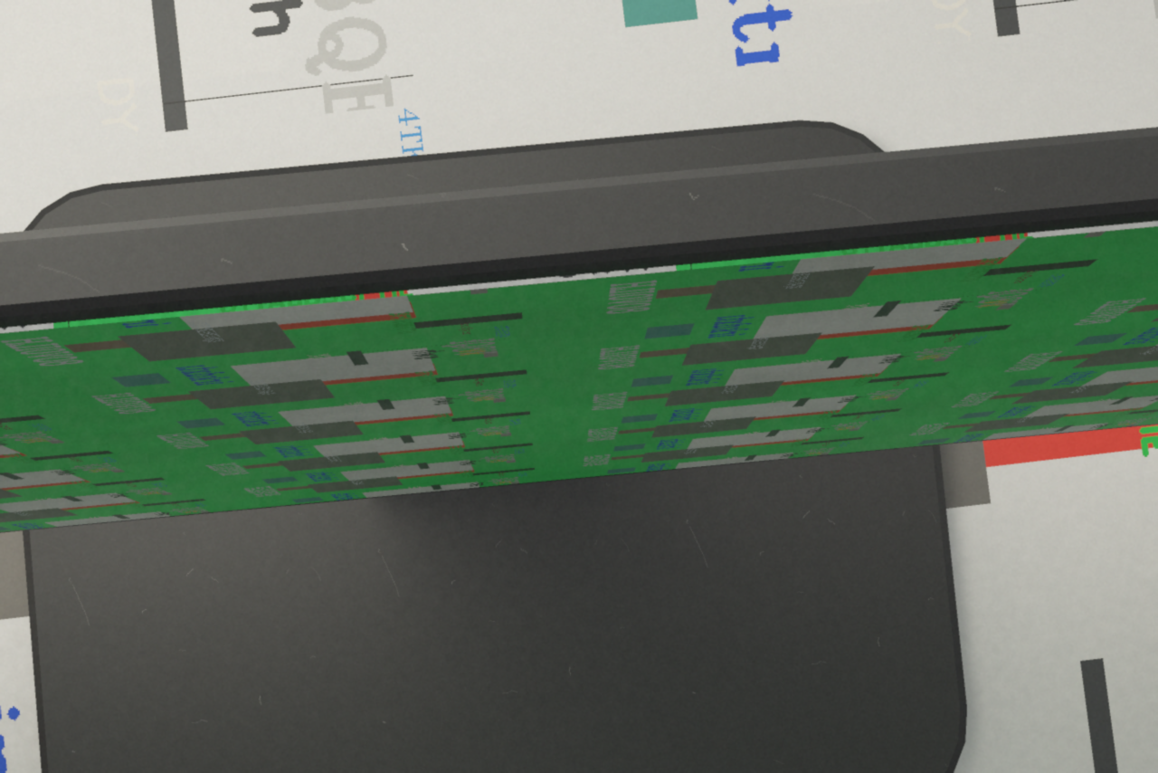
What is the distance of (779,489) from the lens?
73.8cm

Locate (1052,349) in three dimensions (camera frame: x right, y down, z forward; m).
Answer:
(0.065, -0.005, 0.426)

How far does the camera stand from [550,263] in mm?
293

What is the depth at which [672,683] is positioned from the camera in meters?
0.733

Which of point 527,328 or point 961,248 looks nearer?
point 961,248

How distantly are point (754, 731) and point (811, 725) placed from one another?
1.4 cm

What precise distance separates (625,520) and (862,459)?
0.058 meters

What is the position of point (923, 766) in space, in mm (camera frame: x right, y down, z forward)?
(81, 90, 732)

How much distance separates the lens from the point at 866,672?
734mm

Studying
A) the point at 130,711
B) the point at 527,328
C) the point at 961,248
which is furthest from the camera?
the point at 130,711

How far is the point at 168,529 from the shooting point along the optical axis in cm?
73.6

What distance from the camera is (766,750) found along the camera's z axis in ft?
2.401

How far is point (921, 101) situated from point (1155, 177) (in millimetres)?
466

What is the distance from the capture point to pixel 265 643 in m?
0.733

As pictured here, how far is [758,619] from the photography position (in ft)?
2.411

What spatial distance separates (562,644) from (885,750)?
0.264ft

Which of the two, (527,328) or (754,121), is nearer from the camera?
(527,328)

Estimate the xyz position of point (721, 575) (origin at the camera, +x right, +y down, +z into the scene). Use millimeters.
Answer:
(34, 45, 736)

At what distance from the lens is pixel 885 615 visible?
0.735m

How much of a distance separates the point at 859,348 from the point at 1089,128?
1.224 feet

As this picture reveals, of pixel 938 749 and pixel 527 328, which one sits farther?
pixel 938 749

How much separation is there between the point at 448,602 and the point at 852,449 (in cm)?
16.3

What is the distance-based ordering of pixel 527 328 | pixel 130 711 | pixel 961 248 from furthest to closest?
pixel 130 711, pixel 527 328, pixel 961 248
